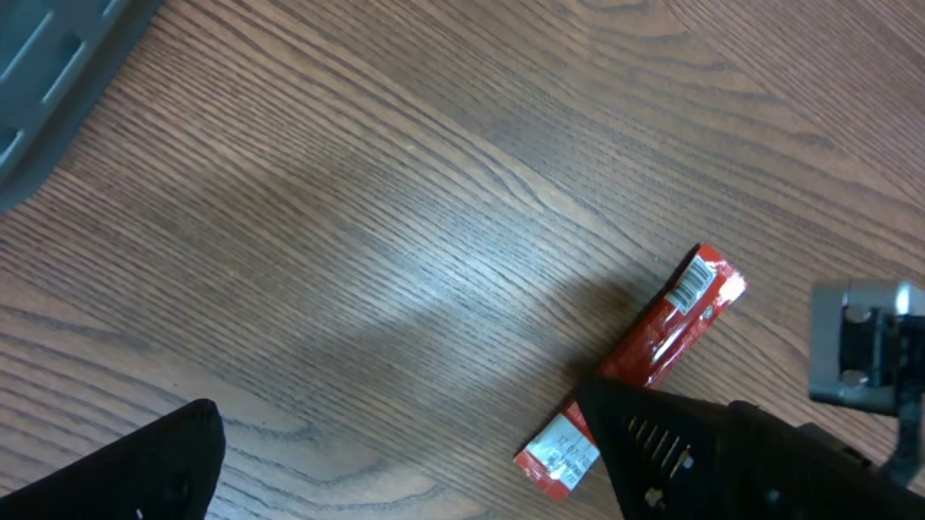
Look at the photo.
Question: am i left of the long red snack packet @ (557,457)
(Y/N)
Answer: Y

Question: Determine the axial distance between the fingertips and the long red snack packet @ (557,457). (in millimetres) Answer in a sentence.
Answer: For the fingertips to be even with the long red snack packet @ (557,457), the arm must advance 96 millimeters.

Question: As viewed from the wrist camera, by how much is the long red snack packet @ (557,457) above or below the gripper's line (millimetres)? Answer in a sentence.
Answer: Relative to where the jaws point in the wrist view, the long red snack packet @ (557,457) is 118 millimeters down.

